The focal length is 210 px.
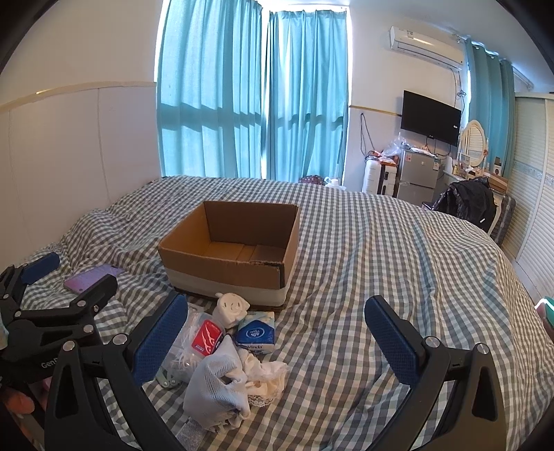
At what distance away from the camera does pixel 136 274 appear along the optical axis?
39.9 cm

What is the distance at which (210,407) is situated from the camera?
0.140 m

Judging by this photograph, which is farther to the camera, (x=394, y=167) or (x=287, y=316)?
(x=394, y=167)

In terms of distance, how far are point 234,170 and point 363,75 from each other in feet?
5.518

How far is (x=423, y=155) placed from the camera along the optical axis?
4.992 feet

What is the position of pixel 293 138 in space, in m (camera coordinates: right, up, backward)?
(0.187, 1.087, -2.293)

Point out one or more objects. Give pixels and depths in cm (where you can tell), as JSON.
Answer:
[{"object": "fridge", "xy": [417, 177], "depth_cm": 161.7}, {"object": "white figurine", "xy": [230, 309], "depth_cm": 28.4}, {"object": "purple phone", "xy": [92, 278]}, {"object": "dark jacket", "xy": [471, 204]}, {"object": "open cardboard box", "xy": [225, 267], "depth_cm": 29.9}, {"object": "blue tissue pack", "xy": [256, 333], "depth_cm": 27.0}]

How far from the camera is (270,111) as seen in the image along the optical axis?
84.36 inches

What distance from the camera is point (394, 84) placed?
5.115 feet

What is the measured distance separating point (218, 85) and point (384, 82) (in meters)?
1.648

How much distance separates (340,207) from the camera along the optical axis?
2.075ft

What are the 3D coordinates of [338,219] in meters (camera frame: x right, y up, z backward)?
(0.173, 0.038, -0.580)

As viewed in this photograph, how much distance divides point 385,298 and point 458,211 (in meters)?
1.224

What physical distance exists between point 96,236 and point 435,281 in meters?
0.830

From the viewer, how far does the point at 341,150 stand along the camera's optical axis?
2177 millimetres

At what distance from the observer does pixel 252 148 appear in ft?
6.816

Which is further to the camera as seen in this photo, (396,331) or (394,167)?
(394,167)

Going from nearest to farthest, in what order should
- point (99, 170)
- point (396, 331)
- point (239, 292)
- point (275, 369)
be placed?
1. point (396, 331)
2. point (275, 369)
3. point (239, 292)
4. point (99, 170)
